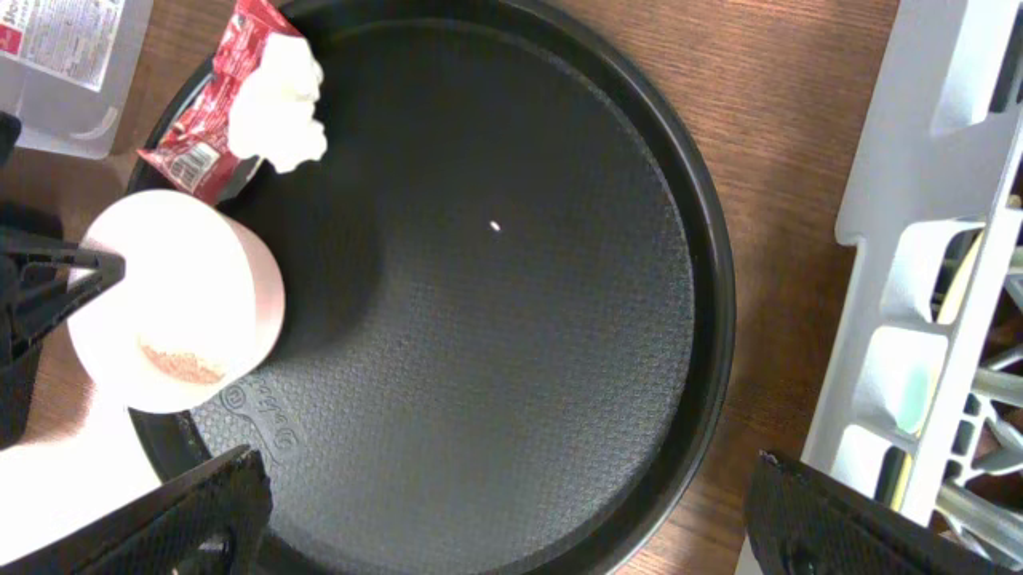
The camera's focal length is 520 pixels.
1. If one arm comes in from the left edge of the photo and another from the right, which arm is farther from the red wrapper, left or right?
right
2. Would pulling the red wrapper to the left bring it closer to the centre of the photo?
no
